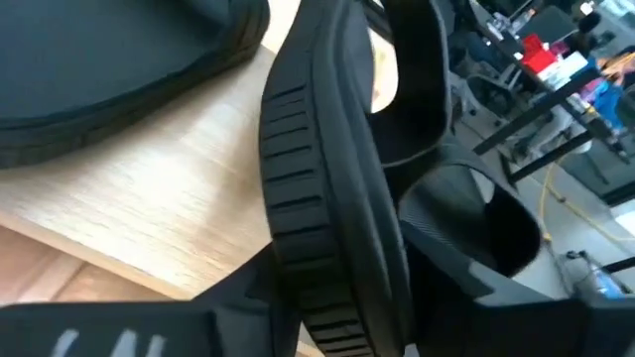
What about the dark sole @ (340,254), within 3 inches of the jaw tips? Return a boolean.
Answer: True
